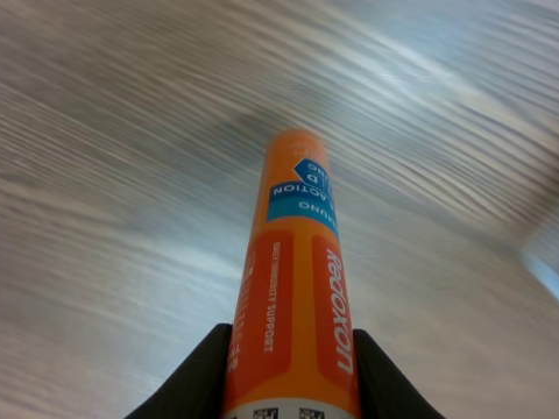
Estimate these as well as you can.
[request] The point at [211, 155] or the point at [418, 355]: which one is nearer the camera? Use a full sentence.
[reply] From the camera's viewpoint, the closer of the point at [211, 155] and the point at [418, 355] is the point at [211, 155].
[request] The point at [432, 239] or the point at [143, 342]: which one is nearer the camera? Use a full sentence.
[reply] From the camera's viewpoint, the closer of the point at [432, 239] and the point at [143, 342] is the point at [432, 239].
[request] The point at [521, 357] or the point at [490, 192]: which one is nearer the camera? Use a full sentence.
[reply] From the camera's viewpoint, the closer of the point at [521, 357] and the point at [490, 192] is the point at [490, 192].
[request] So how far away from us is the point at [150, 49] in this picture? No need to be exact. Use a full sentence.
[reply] The distance between the camera and the point at [150, 49] comes out to 199 millimeters.
